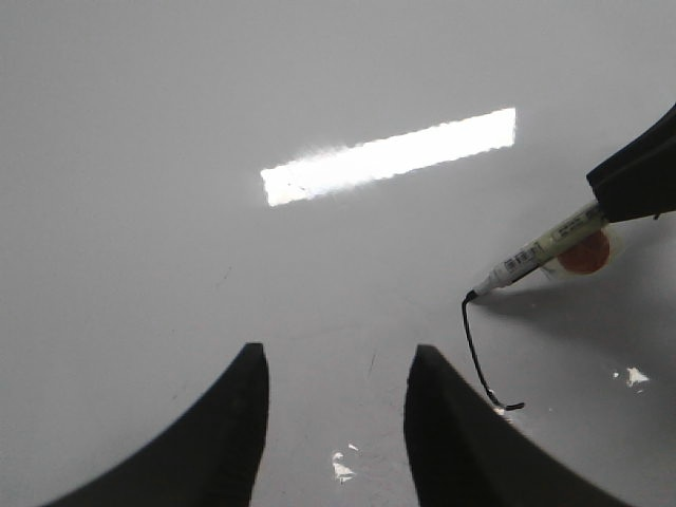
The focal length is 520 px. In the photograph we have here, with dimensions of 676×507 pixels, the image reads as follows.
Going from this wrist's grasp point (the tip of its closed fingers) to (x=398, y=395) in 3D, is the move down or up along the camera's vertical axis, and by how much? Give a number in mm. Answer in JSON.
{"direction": "down", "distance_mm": 61}

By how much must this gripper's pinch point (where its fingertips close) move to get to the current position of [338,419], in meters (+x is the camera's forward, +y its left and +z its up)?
(0.178, 0.000, -0.072)

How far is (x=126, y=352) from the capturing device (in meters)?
0.302

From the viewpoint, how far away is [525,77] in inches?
15.52

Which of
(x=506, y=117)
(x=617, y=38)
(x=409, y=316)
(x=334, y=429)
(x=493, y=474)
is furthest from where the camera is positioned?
(x=617, y=38)

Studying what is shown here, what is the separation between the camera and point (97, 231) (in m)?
0.328

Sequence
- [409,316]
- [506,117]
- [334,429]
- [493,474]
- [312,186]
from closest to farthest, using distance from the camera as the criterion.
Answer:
1. [493,474]
2. [334,429]
3. [409,316]
4. [312,186]
5. [506,117]

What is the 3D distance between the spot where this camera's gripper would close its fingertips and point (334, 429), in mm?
192

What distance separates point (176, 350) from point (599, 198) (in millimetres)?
245

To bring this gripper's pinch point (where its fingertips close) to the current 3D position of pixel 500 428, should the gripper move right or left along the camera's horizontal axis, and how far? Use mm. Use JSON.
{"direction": "right", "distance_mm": 26}

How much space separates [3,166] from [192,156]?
0.120 metres

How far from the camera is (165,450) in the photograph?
0.072 m

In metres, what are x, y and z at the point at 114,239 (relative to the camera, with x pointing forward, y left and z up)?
(0.327, 0.140, -0.004)

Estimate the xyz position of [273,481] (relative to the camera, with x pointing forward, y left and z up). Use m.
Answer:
(0.282, 0.035, -0.134)

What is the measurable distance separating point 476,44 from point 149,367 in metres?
0.325

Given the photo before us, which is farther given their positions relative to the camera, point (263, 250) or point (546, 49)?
point (546, 49)

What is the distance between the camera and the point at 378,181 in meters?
0.354

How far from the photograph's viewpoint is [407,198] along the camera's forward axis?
0.350 metres

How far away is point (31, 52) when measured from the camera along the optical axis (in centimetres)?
37.6

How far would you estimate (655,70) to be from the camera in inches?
15.91

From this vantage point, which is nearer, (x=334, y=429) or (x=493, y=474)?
(x=493, y=474)

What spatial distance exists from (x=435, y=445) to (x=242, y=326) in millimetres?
233

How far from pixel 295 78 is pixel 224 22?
0.073 m

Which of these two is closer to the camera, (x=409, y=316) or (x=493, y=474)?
(x=493, y=474)

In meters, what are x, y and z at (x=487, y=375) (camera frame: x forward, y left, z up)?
(0.310, -0.088, -0.085)

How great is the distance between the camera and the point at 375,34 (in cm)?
40.1

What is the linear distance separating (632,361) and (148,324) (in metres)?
0.291
